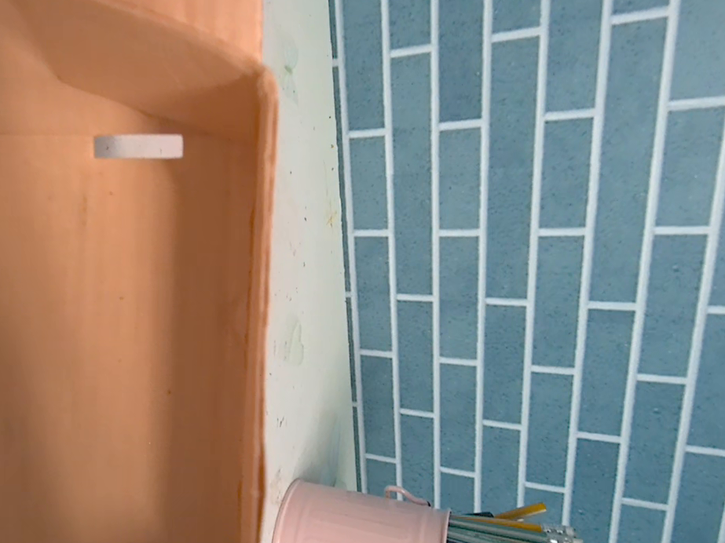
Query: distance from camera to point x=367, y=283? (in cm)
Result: 57.9
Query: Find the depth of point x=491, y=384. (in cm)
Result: 58.5
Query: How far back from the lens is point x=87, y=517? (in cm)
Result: 9.9
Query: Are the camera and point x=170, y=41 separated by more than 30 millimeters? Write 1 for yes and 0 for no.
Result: 1
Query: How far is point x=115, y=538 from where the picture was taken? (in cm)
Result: 10.0
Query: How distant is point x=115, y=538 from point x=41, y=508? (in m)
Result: 0.017
